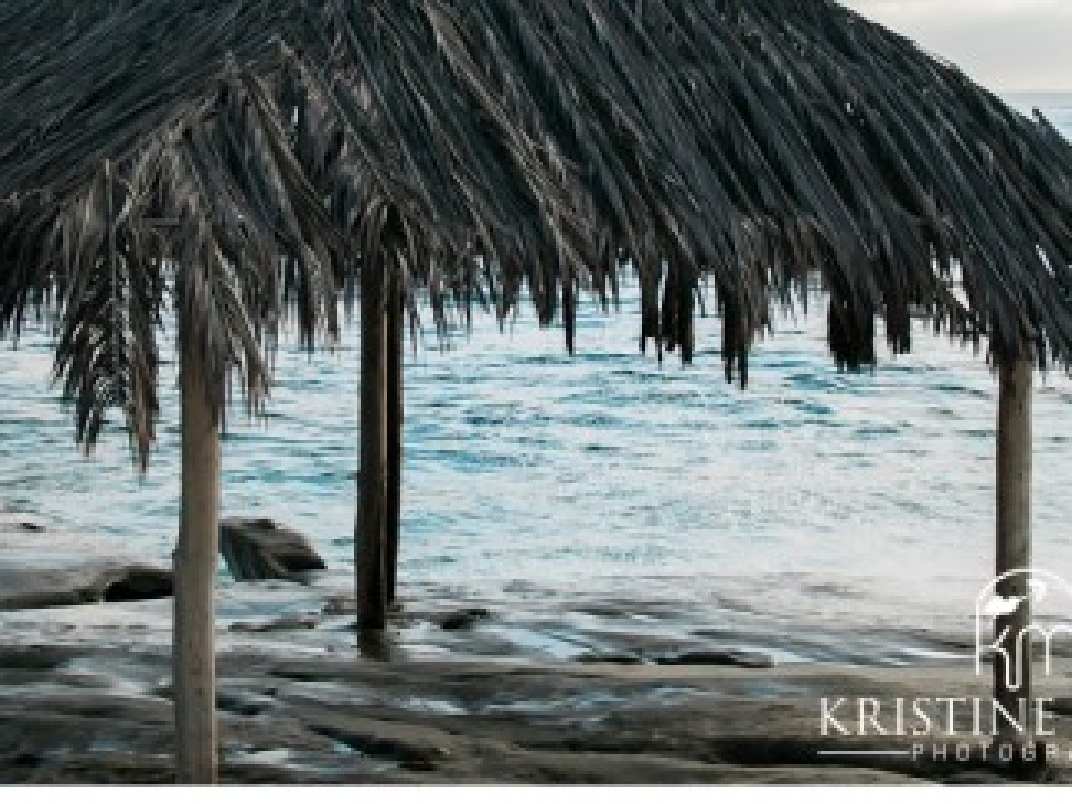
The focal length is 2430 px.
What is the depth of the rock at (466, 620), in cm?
1010.9
